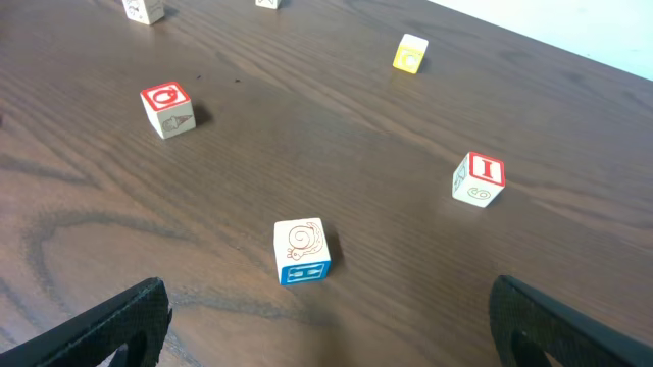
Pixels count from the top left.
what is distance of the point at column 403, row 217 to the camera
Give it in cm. ~26.1cm
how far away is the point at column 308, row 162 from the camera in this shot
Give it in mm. ~283mm
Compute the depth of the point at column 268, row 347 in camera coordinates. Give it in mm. ~191mm
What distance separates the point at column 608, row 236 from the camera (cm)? ~28.1cm
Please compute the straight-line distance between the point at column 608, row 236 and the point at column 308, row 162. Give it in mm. ~265mm
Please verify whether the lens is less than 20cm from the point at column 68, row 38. no
